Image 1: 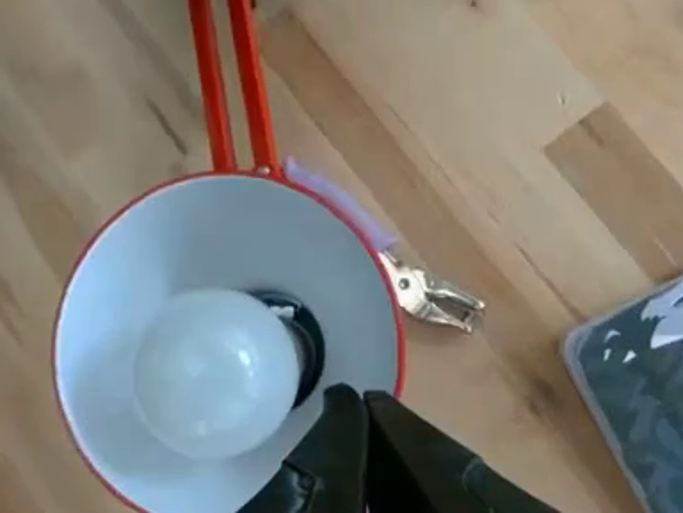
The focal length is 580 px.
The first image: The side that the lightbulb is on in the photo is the left.
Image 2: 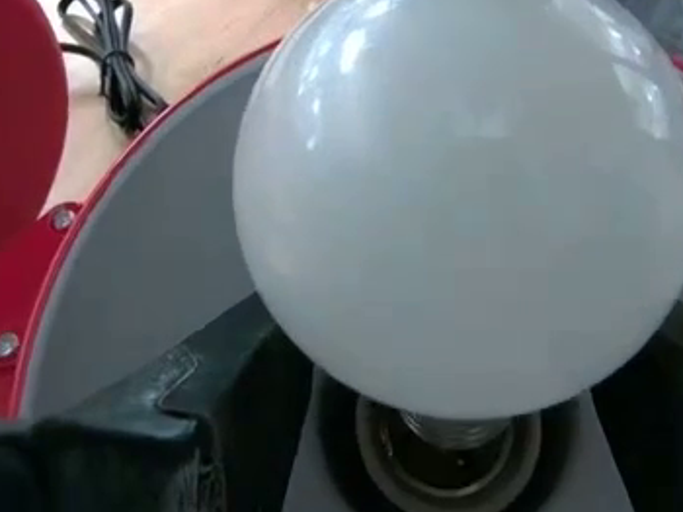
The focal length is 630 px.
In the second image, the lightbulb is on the right.
